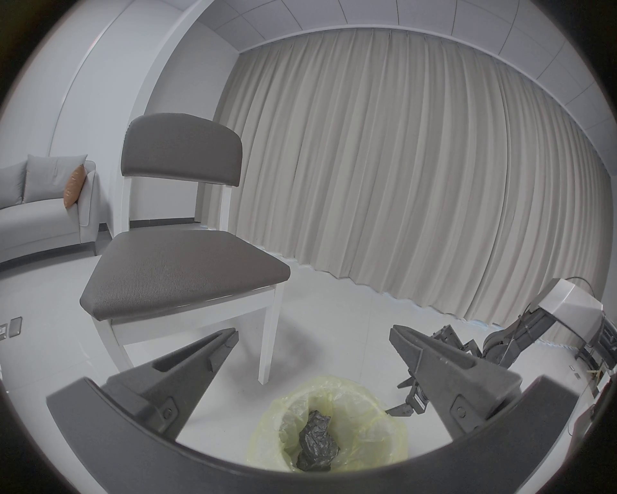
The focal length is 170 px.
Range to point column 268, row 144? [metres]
Its depth is about 1.585 m.
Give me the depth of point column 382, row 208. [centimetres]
Somewhere near 127.5 cm.
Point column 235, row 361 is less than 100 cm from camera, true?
Yep
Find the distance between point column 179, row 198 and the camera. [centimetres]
Approximately 187.9 cm.
